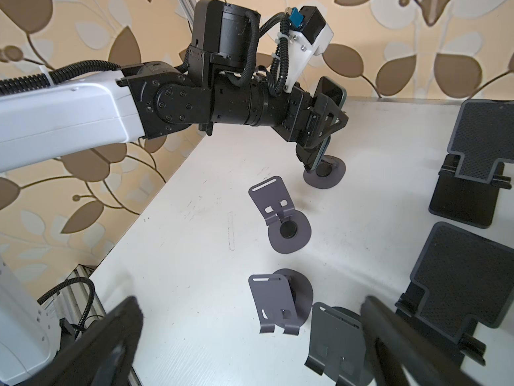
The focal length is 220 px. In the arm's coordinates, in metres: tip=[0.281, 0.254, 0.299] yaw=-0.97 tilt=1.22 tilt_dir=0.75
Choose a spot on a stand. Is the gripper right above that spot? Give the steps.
Stand: pixel (325, 176)
Spot straight below the gripper: (329, 360)
Gap right in the image: about 0.053 m
Gap up in the image: about 0.290 m
Image right, in the arm's axes = (cos(yaw), sin(yaw)) = (cos(-0.97), sin(-0.97)) = (0.565, -0.825)
Image up, in the arm's axes = (-sin(yaw), cos(yaw)) = (0.825, 0.565)
Move = gap right * image right + gap up * image up = 0.053 * (0.565, -0.825) + 0.290 * (0.825, 0.565) = (0.269, 0.120) m
New position = tip + move = (0.281, 0.254) + (0.269, 0.120) = (0.550, 0.374) m
Distance to move = sqrt(0.269^2 + 0.120^2) = 0.295 m
Lined up (within 0.02 m)? 0.295 >= 0.02, so no
